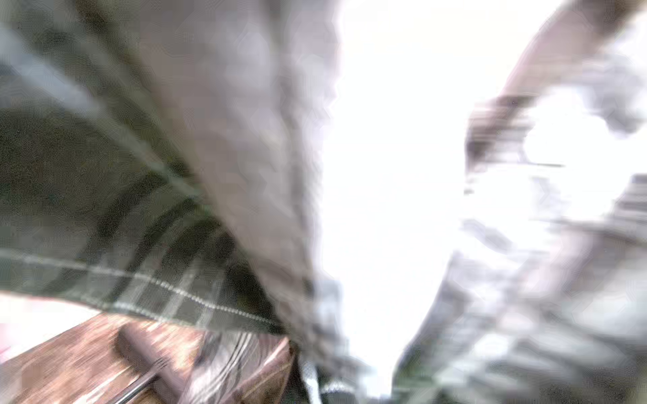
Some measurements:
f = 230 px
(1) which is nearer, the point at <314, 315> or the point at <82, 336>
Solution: The point at <314, 315>
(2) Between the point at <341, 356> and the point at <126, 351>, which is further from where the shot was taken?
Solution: The point at <126, 351>
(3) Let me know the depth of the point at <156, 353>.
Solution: 45.8 cm
